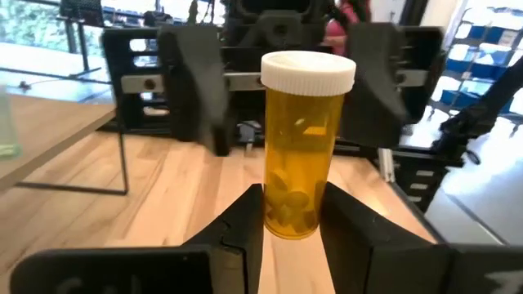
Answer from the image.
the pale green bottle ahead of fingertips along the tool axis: 0.116 meters
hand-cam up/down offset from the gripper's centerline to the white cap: up by 0.051 meters
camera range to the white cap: 0.064 meters
